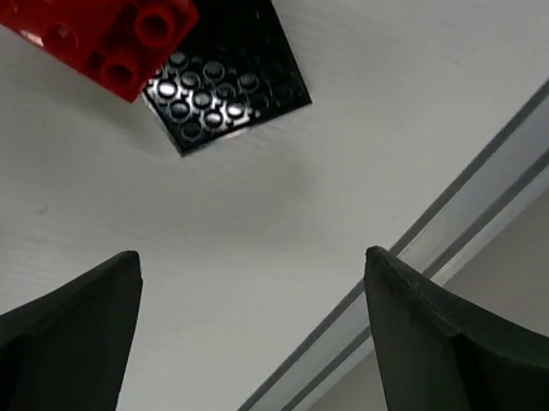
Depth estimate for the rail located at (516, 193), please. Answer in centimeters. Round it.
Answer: 23 cm
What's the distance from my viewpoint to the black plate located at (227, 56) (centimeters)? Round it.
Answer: 15 cm
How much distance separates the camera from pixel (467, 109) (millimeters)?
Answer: 180 mm
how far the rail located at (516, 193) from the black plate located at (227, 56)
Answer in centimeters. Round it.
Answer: 15 cm
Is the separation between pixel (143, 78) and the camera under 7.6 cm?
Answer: Nope
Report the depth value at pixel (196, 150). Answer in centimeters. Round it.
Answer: 17 cm
